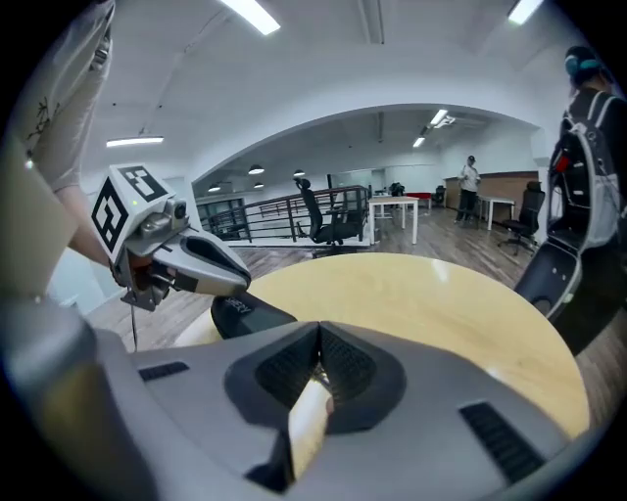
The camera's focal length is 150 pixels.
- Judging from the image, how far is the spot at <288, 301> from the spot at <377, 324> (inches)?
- roughly 6.2 in
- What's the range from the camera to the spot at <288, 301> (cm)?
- It's 26.0 cm away.
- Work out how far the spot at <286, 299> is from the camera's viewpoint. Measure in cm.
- Around 26.5 cm.
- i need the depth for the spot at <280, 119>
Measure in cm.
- Its depth is about 204.2 cm.
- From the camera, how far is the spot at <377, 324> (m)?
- Close to 0.187 m.
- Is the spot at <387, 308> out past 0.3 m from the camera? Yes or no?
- No.
